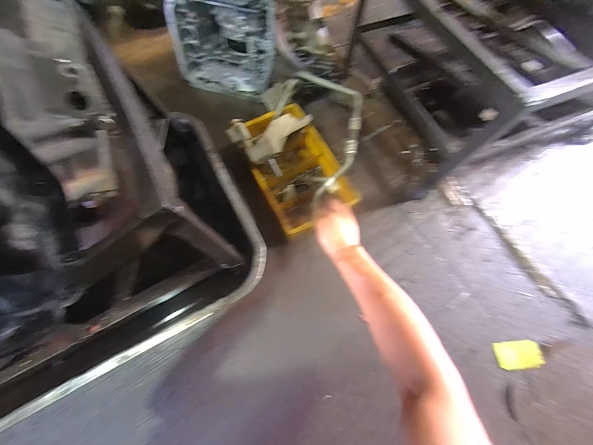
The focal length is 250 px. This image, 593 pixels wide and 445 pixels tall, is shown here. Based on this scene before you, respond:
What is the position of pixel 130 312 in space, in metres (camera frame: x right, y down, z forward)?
(-0.305, 0.166, 0.461)

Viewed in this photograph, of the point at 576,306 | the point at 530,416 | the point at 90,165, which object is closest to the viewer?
the point at 90,165

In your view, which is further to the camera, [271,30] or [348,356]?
[271,30]

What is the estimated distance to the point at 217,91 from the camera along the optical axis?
891mm

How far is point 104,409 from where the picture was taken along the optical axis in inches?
21.65

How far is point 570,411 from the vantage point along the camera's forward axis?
52.3 centimetres

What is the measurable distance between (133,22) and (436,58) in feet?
4.144

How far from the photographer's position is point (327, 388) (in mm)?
555

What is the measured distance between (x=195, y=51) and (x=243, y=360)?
0.946 metres

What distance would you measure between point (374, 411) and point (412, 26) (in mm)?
1036

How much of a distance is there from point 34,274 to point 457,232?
0.777 metres

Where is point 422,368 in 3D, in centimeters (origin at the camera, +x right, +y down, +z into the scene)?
(14.9, 17.2, 29.5)

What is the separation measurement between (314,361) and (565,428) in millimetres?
524

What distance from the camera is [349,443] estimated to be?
516 millimetres

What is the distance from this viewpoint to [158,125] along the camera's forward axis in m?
0.579

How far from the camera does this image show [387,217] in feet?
2.275

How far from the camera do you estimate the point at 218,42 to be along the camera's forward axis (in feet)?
2.813

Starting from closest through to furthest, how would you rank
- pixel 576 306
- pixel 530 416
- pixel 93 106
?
pixel 93 106 < pixel 530 416 < pixel 576 306

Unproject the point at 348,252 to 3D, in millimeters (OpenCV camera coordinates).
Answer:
(97, 55, 470)

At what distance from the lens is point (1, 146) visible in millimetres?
136

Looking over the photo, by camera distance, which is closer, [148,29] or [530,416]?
[530,416]

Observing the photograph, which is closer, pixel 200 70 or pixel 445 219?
pixel 445 219

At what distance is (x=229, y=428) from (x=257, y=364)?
0.135 metres
